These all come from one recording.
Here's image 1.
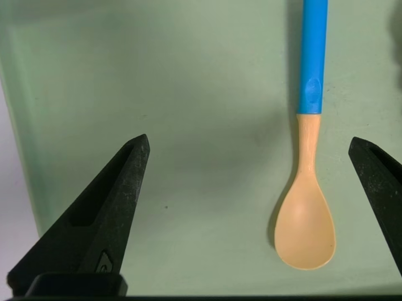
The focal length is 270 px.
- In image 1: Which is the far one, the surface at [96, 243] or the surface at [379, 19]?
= surface at [379, 19]
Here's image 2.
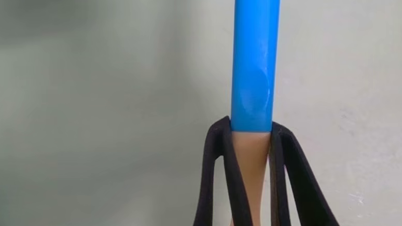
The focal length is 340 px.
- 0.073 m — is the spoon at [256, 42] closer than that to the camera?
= No.
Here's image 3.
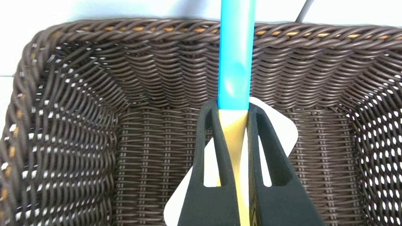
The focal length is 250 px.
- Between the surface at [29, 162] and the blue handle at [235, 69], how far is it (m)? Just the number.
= 0.142
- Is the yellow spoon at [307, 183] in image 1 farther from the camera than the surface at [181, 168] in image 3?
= No.
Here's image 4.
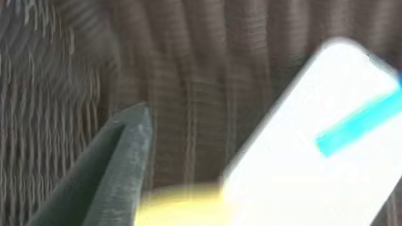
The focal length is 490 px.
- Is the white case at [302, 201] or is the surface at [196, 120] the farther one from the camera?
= surface at [196, 120]
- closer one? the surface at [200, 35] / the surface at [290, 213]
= surface at [290, 213]
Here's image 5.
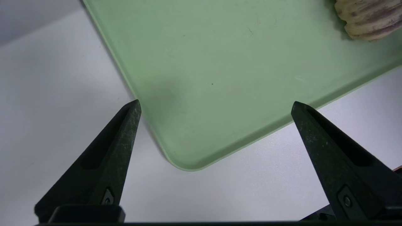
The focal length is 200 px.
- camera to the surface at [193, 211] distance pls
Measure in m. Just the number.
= 0.264
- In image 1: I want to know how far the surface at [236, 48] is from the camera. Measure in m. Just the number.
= 0.175
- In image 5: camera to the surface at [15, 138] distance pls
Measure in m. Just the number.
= 0.231
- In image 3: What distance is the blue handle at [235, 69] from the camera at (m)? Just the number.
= 0.115
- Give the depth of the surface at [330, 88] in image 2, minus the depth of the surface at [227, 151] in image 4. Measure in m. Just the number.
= -0.084
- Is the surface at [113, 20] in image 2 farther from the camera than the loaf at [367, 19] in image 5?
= No.
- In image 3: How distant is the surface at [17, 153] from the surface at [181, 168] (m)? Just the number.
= 0.132
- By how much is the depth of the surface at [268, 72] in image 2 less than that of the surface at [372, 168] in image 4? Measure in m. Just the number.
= 0.098
